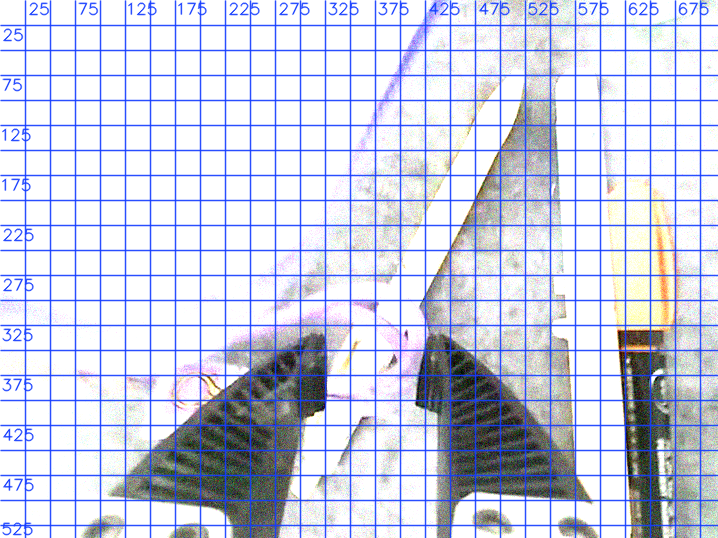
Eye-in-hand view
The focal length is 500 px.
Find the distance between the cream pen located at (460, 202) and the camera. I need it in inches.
From the lens, the cream pen located at (460, 202) is about 6.2 inches away.
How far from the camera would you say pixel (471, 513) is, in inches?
Pixel (471, 513) lies at roughly 2.9 inches from the camera.
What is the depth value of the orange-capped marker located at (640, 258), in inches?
Seen from the camera, the orange-capped marker located at (640, 258) lies at a depth of 5.5 inches.
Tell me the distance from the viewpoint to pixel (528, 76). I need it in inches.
Along the camera's viewing axis, pixel (528, 76) is 6.6 inches out.
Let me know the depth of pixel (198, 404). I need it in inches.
From the look of it, pixel (198, 404) is 6.6 inches from the camera.
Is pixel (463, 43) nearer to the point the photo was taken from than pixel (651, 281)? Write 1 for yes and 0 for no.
0
